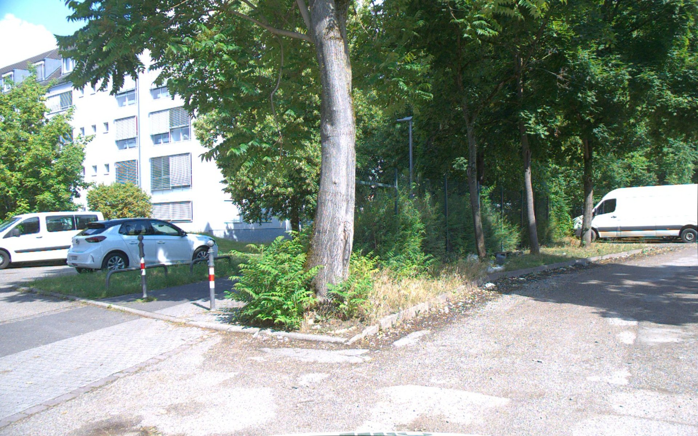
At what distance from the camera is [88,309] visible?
9.77m

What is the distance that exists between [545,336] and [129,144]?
138ft

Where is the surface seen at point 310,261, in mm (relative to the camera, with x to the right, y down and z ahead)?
(-612, 610, 8068)

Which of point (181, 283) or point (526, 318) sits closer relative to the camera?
point (526, 318)

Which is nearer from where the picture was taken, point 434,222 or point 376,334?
point 376,334

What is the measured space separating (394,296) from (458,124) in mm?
8007

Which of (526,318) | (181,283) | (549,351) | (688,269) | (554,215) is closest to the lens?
(549,351)

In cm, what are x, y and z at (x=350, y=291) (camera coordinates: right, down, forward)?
(-5, 95, 758)

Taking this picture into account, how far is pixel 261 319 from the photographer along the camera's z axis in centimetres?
790

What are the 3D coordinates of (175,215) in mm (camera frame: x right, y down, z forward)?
(-12406, 41, 40686)

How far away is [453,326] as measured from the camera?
785cm

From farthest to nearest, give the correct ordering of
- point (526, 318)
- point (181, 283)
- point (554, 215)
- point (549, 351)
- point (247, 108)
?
point (554, 215) → point (181, 283) → point (247, 108) → point (526, 318) → point (549, 351)

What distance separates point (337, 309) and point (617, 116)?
51.4 ft

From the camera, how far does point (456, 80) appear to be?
1329cm

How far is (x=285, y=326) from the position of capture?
298 inches

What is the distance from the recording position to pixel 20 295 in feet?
38.5

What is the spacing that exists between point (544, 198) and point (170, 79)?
20.5m

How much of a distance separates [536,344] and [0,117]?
30072mm

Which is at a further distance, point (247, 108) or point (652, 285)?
point (652, 285)

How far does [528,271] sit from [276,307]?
27.0ft

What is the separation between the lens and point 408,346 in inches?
268

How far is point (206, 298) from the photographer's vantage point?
1072 centimetres

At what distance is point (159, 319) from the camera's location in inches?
342
